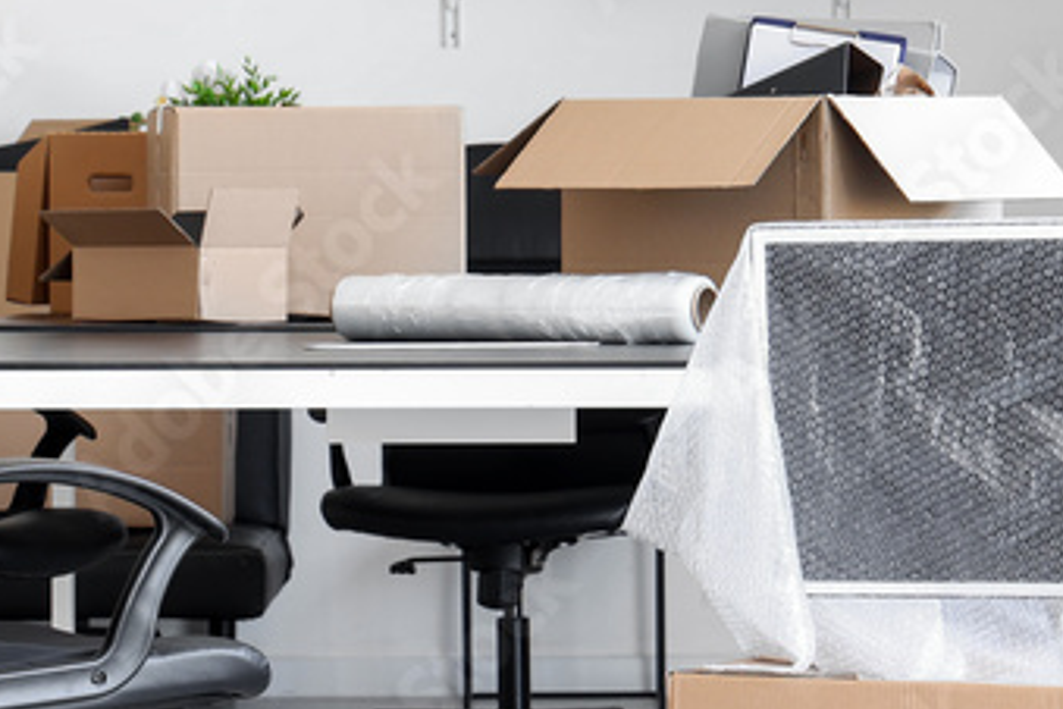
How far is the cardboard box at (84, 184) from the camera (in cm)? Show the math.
Endpoints: (65, 127), (65, 315)
Real size ~ 27.7 cm
Size in the image = 315 - 127 = 188 px
Focal length ~ 2600 px
Depth = focal length * real size / size in the image = 2600 * 27.7 / 188 = 383.1 cm
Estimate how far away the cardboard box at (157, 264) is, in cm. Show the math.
Endpoints: (46, 217), (299, 217)
Real size ~ 33.2 cm
Size in the image = 299 - 46 = 253 px
Depth = focal length * real size / size in the image = 2600 * 33.2 / 253 = 341.2 cm
